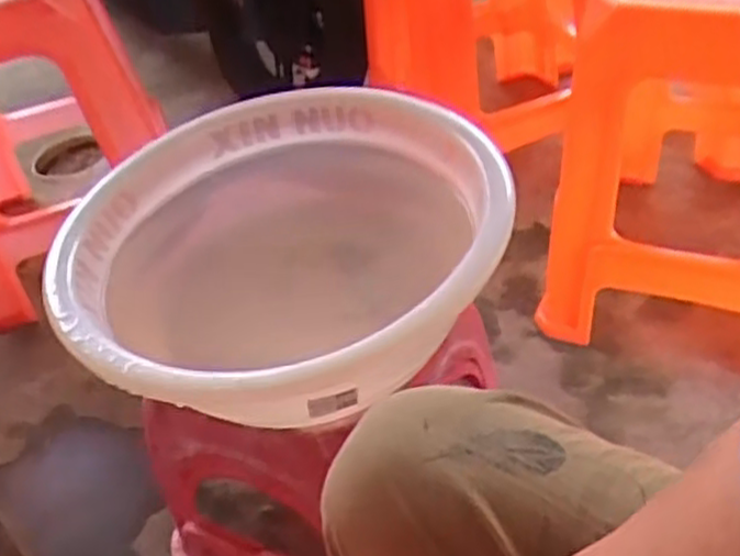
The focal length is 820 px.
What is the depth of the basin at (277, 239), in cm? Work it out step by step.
Endpoints: (48, 253), (504, 250)
Actual size: about 39.3 cm
Size in pixels = sqrt((504 - 48)^2 + (253 - 250)^2) = 456 px
Distance = focal length * actual size / size in pixels = 820 * 39.3 / 456 = 70.7 cm
